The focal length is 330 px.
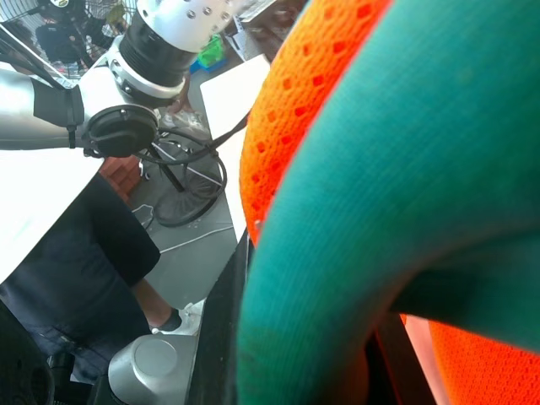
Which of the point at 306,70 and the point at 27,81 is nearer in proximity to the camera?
the point at 306,70

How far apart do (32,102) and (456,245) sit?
0.310 metres

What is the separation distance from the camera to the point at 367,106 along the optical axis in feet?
0.169

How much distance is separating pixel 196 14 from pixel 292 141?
220 millimetres

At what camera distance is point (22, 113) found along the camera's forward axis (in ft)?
0.842

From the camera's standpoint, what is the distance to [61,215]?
60.2 centimetres

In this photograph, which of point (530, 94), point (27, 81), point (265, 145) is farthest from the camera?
point (27, 81)

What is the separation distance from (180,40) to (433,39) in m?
0.243

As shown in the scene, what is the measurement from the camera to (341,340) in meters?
0.061

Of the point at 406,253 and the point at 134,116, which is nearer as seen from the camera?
the point at 406,253

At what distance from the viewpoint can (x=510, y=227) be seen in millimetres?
57

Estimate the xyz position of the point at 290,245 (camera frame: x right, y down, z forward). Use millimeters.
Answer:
(4, 7, 56)

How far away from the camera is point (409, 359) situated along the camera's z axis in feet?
0.211

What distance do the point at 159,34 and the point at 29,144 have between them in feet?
0.462

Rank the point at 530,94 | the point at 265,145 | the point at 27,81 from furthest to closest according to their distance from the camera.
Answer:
1. the point at 27,81
2. the point at 265,145
3. the point at 530,94

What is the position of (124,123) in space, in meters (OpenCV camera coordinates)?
(-0.121, -0.068, 0.283)

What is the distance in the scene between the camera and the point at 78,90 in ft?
0.913

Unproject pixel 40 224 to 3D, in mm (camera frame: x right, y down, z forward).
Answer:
(-389, 37, 568)

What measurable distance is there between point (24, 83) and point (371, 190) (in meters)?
0.306

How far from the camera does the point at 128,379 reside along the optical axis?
37.5cm

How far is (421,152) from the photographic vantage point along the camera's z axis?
0.049 m

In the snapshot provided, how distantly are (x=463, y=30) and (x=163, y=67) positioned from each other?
261mm

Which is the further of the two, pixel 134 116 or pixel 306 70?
pixel 134 116
